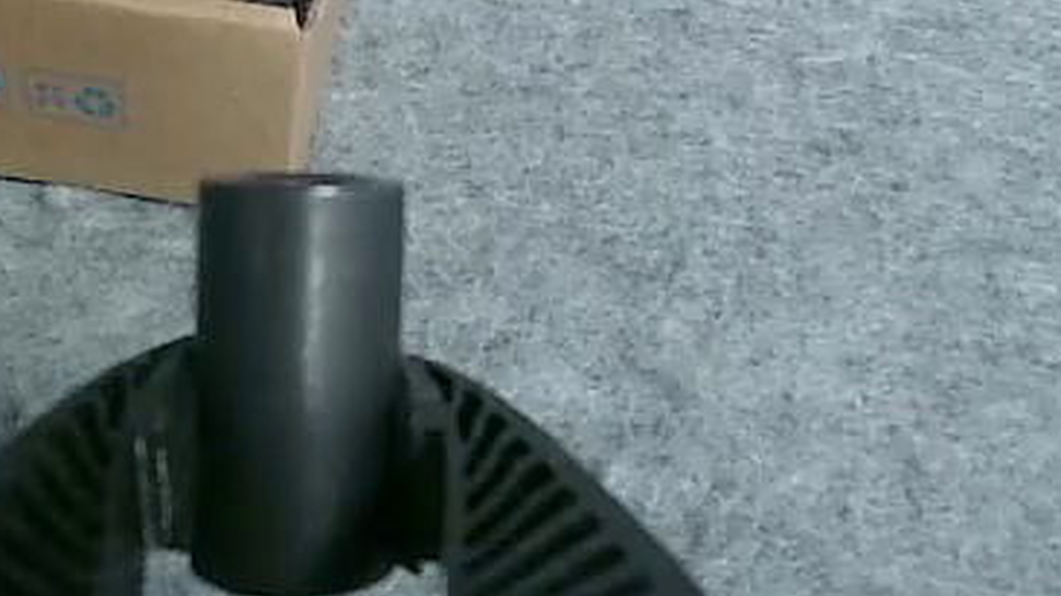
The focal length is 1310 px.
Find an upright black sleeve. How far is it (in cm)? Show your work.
Location: (300, 335)
Edge pixels: (194, 376), (406, 394)
Span in pixels = sqrt((406 - 194)**2 + (394 - 376)**2) = 213 px
True span ~ 2.0 cm
Distance = focal length * true span / span in pixels = 1310 * 2.0 / 213 = 12.3 cm
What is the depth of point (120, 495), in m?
0.10
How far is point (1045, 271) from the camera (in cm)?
26.8
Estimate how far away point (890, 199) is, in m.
0.28
